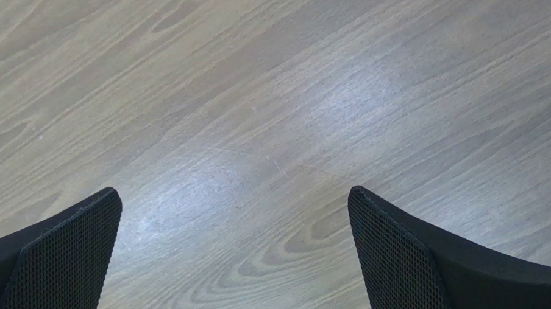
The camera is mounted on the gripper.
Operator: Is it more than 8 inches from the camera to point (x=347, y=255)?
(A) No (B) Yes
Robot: B
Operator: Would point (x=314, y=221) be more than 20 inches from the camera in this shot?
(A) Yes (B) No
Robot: B
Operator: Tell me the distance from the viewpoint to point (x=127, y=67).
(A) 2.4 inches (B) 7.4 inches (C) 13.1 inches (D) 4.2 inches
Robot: C
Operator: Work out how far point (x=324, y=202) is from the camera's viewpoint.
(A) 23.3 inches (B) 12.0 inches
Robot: B
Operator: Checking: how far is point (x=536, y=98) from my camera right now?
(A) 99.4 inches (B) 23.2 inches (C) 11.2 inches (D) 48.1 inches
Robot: C
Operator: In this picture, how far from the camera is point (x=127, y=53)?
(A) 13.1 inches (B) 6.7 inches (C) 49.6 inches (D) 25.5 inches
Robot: A
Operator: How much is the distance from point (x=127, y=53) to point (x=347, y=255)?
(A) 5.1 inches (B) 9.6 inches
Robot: B
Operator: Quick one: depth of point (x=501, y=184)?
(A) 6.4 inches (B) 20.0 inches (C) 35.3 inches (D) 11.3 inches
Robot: D
